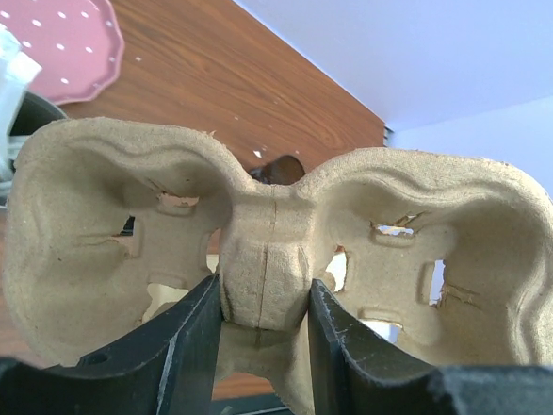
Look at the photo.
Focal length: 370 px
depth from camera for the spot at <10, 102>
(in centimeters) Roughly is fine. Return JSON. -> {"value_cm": 30}
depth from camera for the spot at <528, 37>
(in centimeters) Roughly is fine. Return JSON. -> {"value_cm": 69}
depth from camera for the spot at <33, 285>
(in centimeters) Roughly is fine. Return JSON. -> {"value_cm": 15}
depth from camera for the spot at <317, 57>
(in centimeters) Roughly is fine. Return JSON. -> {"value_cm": 86}
